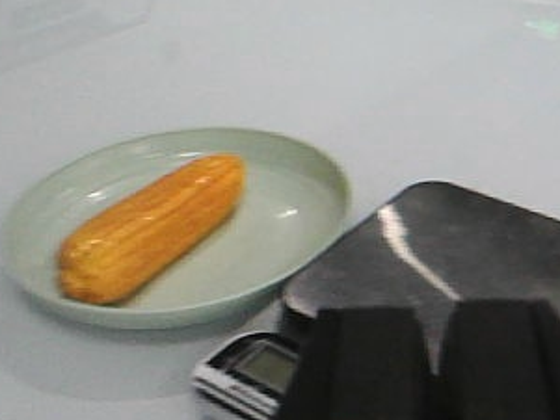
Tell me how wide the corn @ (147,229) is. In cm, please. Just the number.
4.4

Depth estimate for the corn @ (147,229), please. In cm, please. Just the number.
49.4

